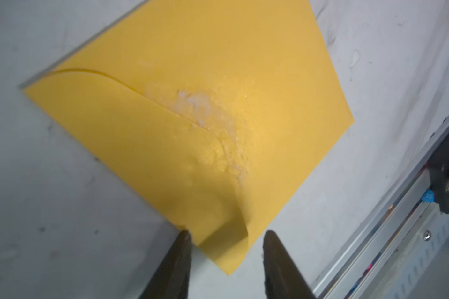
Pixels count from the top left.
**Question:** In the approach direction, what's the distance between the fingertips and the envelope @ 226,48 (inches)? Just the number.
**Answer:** 1.2

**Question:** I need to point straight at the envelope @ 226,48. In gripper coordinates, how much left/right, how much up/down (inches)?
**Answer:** left: 0.1 and up: 2.9

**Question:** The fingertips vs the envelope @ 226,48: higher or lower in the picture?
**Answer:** Lower.

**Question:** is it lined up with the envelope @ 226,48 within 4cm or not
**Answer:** No.

